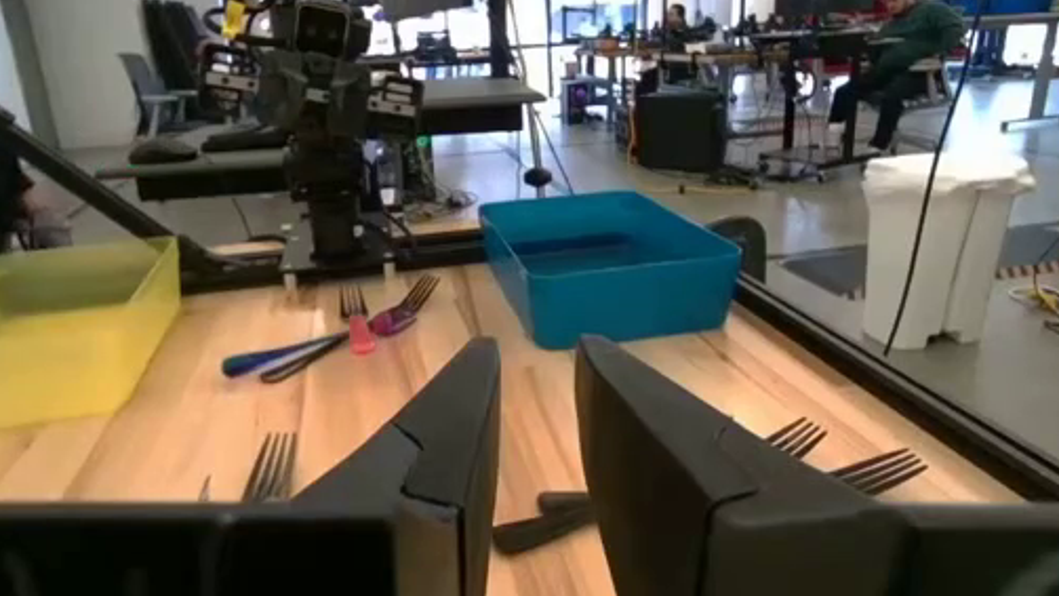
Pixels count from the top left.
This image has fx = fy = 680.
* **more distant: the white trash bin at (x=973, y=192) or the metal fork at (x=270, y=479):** white trash bin
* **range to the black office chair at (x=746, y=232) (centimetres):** 72.5
